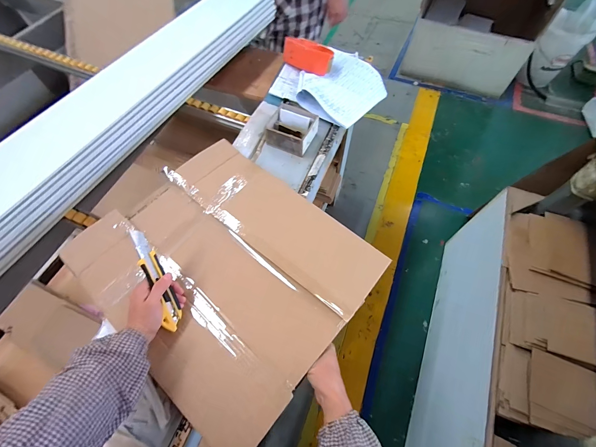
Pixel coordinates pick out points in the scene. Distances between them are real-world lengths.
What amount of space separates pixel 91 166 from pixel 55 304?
2.344 feet

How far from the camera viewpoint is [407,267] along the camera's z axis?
1.402 metres

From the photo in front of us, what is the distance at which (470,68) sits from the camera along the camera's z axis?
6.399 feet

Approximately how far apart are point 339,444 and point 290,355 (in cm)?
13.3

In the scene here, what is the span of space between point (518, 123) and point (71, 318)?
2774mm

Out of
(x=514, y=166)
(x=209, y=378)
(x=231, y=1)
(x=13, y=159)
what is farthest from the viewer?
(x=514, y=166)

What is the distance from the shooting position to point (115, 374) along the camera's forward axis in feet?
1.191

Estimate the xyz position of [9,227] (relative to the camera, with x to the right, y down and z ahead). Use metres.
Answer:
(-0.564, 0.007, 0.536)

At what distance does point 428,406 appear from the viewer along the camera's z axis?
982 mm

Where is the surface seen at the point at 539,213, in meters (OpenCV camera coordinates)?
(0.816, -0.033, 0.924)

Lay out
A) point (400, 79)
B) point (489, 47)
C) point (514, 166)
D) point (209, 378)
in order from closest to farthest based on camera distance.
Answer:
1. point (209, 378)
2. point (514, 166)
3. point (489, 47)
4. point (400, 79)

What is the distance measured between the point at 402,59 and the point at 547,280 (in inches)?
79.93

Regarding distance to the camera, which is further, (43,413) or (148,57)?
(148,57)

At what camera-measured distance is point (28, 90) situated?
1.228 meters

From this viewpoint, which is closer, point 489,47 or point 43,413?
point 43,413

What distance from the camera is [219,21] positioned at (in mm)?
912

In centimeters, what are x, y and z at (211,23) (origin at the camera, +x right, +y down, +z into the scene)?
(-28.4, -65.6, 89.7)

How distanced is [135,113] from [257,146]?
303 millimetres

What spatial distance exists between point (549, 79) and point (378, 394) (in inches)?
98.87

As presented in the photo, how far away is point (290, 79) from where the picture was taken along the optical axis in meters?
0.843

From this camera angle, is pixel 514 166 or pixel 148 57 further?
pixel 514 166

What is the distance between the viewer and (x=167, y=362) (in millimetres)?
450

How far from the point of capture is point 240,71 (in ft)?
3.274
